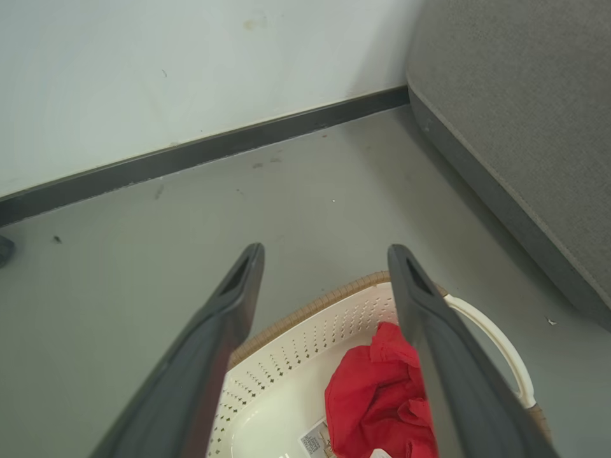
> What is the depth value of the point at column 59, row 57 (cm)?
34.3
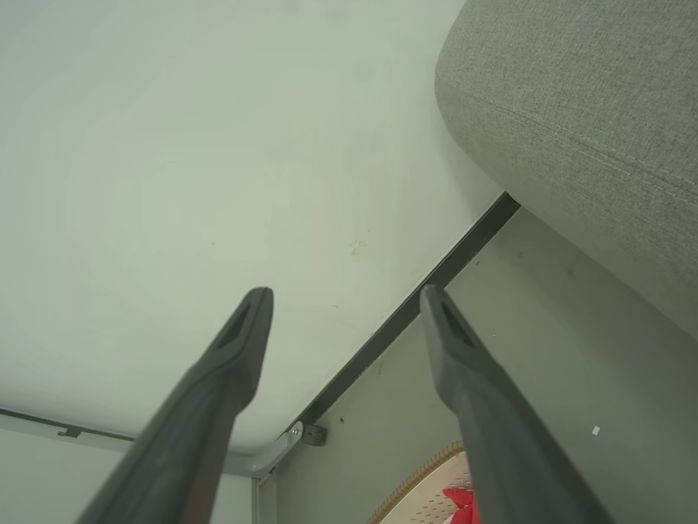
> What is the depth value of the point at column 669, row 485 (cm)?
35.0
